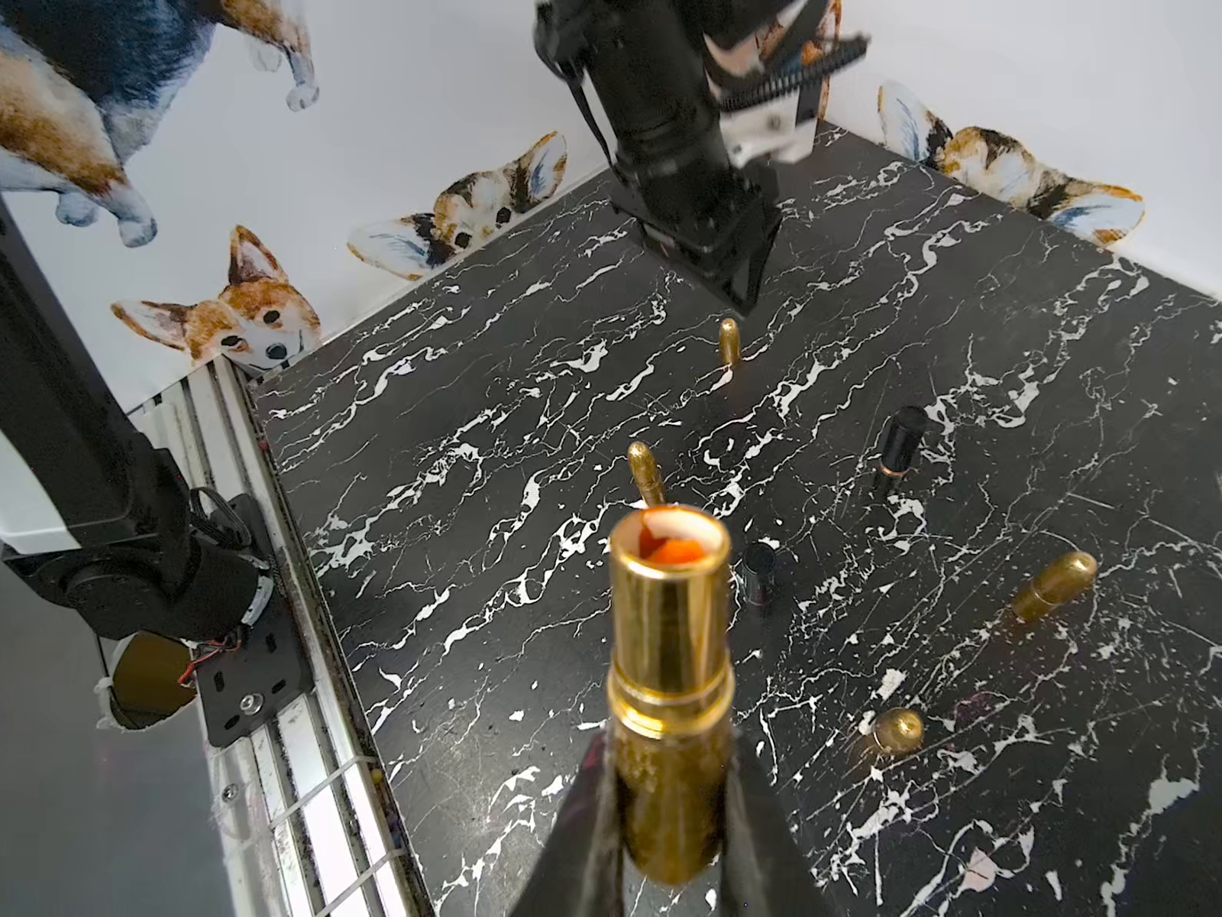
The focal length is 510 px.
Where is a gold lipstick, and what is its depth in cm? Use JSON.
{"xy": [670, 676], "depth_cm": 6.8}
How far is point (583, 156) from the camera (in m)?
0.700
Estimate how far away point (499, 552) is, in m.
0.405
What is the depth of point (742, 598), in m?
0.358
